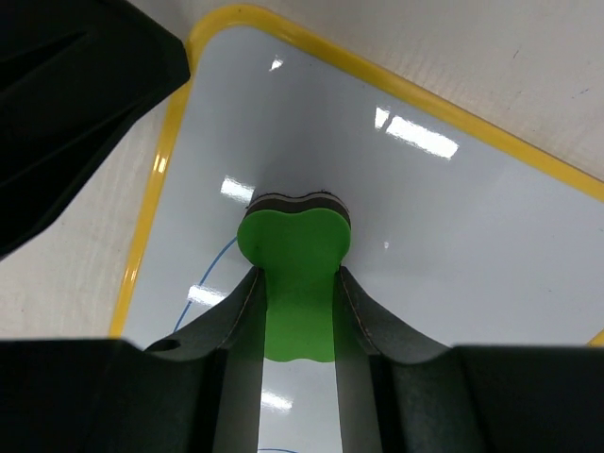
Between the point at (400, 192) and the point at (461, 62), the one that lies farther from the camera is the point at (400, 192).
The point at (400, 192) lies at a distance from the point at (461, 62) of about 48 mm.
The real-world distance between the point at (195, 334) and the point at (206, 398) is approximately 28 mm.
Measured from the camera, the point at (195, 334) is 80 mm away.
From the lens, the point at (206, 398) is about 54 mm away.
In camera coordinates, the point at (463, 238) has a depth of 151 mm.
